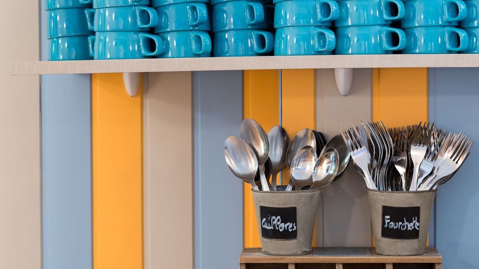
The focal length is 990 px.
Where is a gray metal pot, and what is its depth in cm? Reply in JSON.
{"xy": [401, 220], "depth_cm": 160.5}
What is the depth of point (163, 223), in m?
1.862
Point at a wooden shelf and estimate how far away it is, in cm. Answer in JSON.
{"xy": [329, 62], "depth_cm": 157.5}
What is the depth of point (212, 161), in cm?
185.9
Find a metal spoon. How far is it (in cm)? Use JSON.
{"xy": [257, 145], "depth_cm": 166.3}
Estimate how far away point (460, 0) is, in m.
1.593
